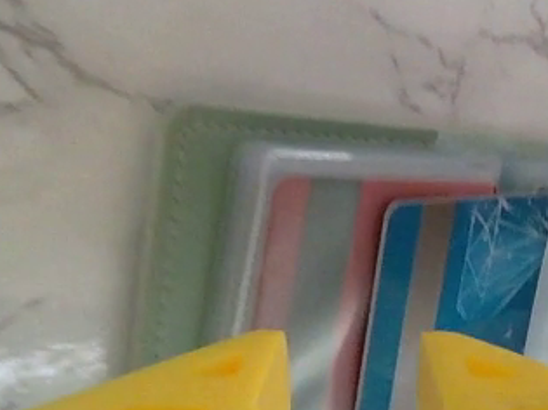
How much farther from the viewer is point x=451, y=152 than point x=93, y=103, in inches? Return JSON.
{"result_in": 1.4}
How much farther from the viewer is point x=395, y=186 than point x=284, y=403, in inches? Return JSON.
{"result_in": 1.2}
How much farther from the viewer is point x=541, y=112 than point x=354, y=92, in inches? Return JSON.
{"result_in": 0.9}
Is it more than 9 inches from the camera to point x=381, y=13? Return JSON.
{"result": false}
